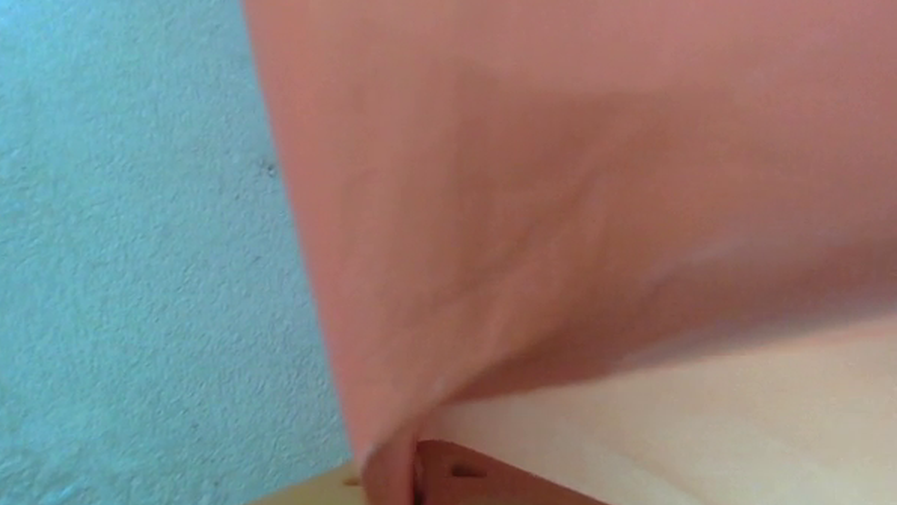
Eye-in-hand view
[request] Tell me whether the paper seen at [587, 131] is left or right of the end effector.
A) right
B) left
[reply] A) right
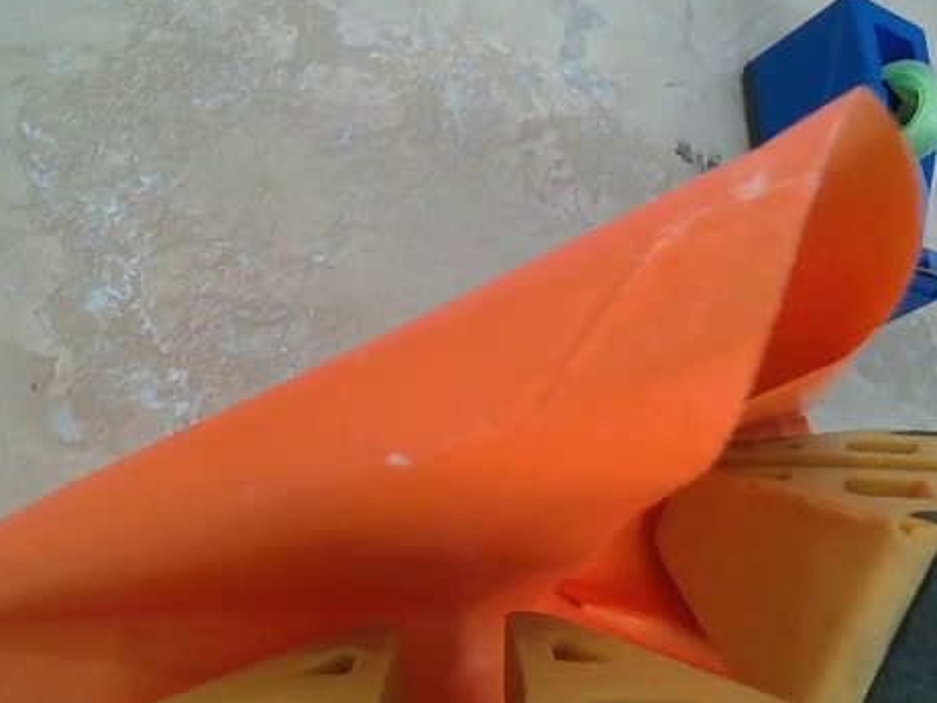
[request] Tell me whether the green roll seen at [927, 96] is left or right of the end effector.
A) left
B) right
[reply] B) right
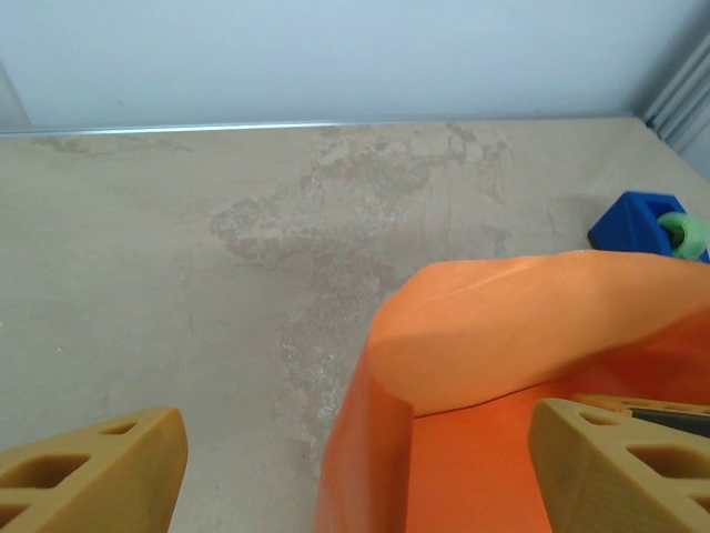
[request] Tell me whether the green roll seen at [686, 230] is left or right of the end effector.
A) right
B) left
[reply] A) right
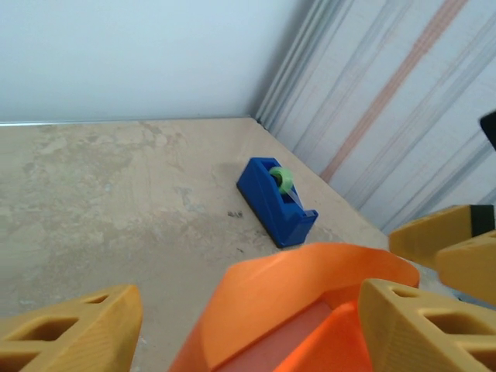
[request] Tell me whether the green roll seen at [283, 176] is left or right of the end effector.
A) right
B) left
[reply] A) right
